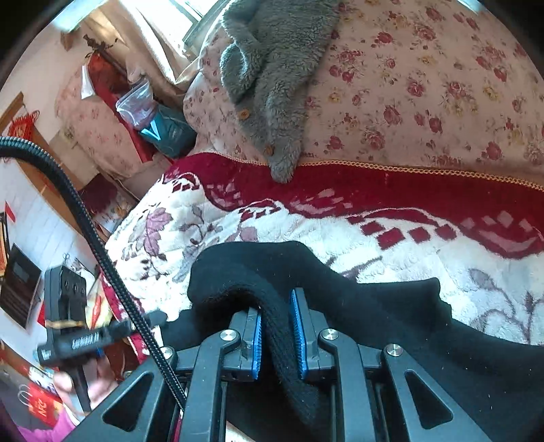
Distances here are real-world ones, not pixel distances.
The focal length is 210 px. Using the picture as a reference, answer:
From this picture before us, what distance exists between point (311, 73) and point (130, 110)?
2.559ft

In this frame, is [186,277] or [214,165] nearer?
[186,277]

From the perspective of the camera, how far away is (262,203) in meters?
0.409

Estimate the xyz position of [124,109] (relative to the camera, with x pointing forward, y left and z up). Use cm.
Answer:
(56.8, 61.4, 54.2)

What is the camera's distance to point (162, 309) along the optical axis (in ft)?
1.080

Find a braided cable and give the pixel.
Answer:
(85,221)

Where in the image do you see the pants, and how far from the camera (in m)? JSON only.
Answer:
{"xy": [279, 322], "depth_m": 0.093}

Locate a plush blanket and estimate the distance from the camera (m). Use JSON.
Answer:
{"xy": [340, 238], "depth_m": 0.233}

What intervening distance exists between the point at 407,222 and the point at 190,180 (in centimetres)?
49.3

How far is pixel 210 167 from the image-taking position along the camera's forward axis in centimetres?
51.0

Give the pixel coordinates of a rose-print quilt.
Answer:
(442,85)

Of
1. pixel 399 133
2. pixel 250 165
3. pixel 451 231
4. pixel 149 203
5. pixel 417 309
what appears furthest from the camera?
pixel 149 203

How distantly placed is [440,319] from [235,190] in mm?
464

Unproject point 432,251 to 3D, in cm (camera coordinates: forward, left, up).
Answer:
(15.7, -15.1, -1.0)

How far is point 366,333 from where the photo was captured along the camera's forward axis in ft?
0.394

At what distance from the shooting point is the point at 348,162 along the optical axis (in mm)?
321

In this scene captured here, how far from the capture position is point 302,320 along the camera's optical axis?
8.5 cm

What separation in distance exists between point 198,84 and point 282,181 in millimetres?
536

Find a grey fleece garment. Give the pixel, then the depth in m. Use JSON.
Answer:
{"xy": [272, 85], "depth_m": 0.308}

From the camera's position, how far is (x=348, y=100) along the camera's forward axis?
10.44 inches

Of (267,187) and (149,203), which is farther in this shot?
(149,203)

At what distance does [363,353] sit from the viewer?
67 millimetres
